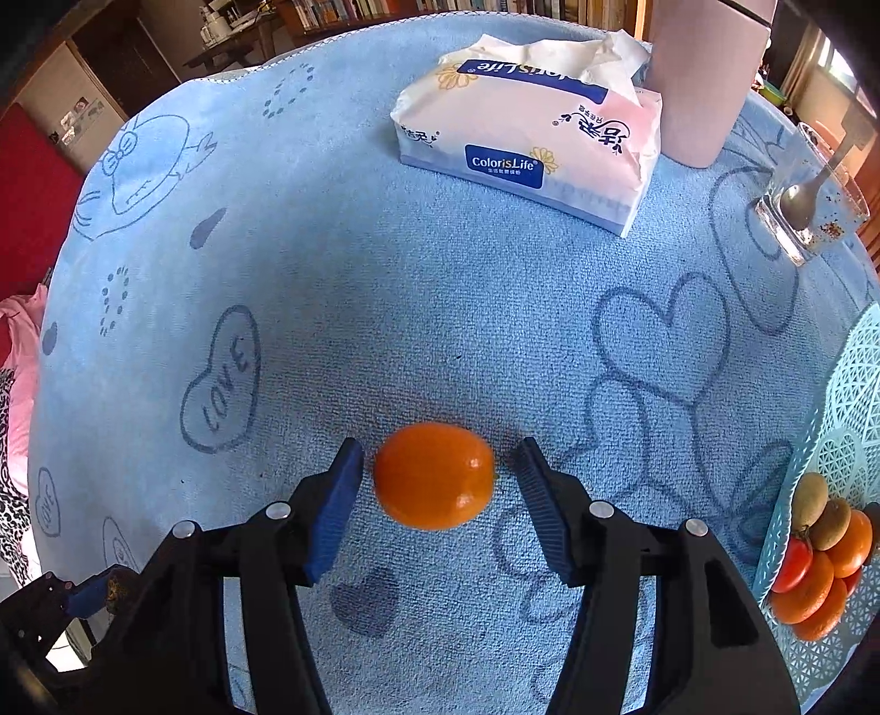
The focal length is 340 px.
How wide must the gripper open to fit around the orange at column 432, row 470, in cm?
3.9 cm

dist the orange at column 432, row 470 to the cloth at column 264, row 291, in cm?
12.9 cm

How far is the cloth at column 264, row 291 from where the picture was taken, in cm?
16.0 cm

